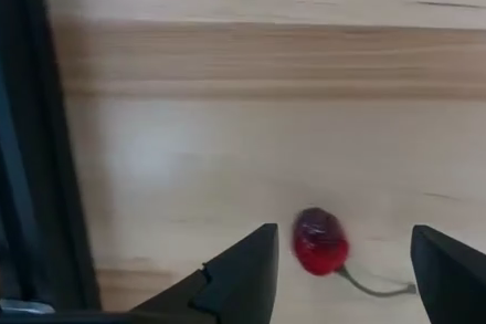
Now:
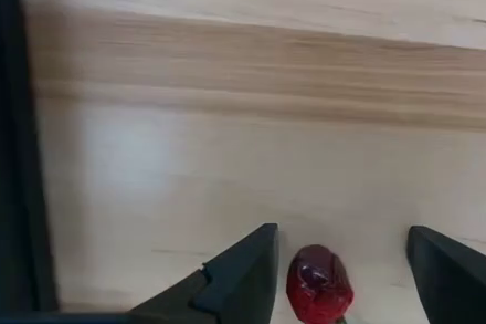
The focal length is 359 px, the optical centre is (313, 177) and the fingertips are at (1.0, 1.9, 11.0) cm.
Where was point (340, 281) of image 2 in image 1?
[339, 236]
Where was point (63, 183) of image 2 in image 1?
[92, 167]
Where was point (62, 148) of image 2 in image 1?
[89, 138]
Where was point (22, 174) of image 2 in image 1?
[58, 161]
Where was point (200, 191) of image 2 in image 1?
[211, 169]
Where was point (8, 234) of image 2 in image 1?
[51, 212]
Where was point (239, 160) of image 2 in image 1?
[242, 140]
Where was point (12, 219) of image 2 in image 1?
[53, 199]
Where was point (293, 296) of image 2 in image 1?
[296, 252]
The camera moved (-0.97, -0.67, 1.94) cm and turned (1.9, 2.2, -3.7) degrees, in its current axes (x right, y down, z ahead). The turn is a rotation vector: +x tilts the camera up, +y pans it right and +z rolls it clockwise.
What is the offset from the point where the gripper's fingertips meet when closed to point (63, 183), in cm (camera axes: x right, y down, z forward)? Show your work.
In image 1: (92, 167)
Lens distortion: small
Without the rotation = (92, 167) rotated by (-1.9, -2.2, 3.7) degrees = (74, 164)
Disparity in y = 164 − 183 = -19 px
Pixels from centre = 164 − 177 = -13 px
Depth = (focal length × move down − pixels from centre × move ahead) / disparity = (359 × (-0.67) − (-13) × 1.94) / (-19) = (-240.53 − (-25.22)) / (-19) = -215.31 / (-19) = 11.3 cm
Right of the camera = (x − centre x) × depth / focal length = (63 − 313) × 11.3 / 359 = -7.9 cm
Down from the camera = (y − centre y) × depth / focal length = (183 − 177) × 11.3 / 359 = 0.2 cm
Offset = (right, down, depth) − fingertips = (-7.9, 0.2, 11.3) − (1.0, 1.9, 11.0) = (-8.9, -1.7, 0.3) cm
Would the fingertips close on that exact spot? no
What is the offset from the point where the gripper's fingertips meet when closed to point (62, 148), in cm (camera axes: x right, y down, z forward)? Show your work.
In image 1: (89, 138)
Lens distortion: small
Without the rotation = (89, 138) rotated by (-1.9, -2.2, 3.7) degrees = (73, 134)
Disparity in y = 134 − 148 = -14 px
Pixels from centre = 134 − 177 = -43 px
Depth = (focal length × move down − pixels from centre × move ahead) / disparity = (359 × (-0.67) − (-43) × 1.94) / (-14) = (-240.53 − (-83.42)) / (-14) = -157.11 / (-14) = 11.2 cm
Right of the camera = (x − centre x) × depth / focal length = (62 − 313) × 11.2 / 359 = -7.8 cm
Down from the camera = (y − centre y) × depth / focal length = (148 − 177) × 11.2 / 359 = -0.9 cm
Offset = (right, down, depth) − fingertips = (-7.8, -0.9, 11.2) − (1.0, 1.9, 11.0) = (-8.8, -2.8, 0.2) cm
Would the fingertips close on that exact spot? no
